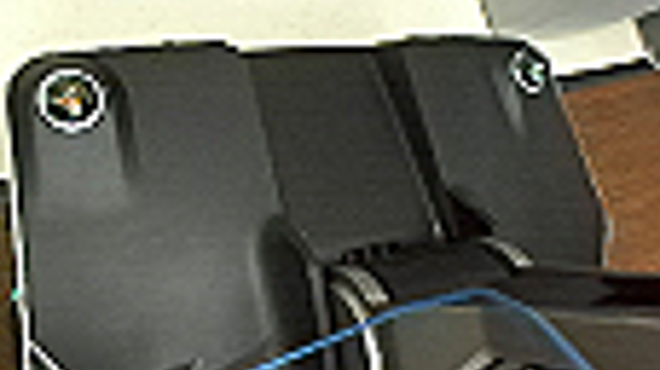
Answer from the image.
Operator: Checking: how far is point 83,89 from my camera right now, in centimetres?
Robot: 42.1
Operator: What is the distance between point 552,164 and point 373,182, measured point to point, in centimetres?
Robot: 23.9
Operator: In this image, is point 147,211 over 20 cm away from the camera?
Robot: Yes.
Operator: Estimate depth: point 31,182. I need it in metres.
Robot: 0.401
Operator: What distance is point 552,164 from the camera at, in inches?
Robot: 26.0
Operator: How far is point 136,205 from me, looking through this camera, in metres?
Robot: 0.433
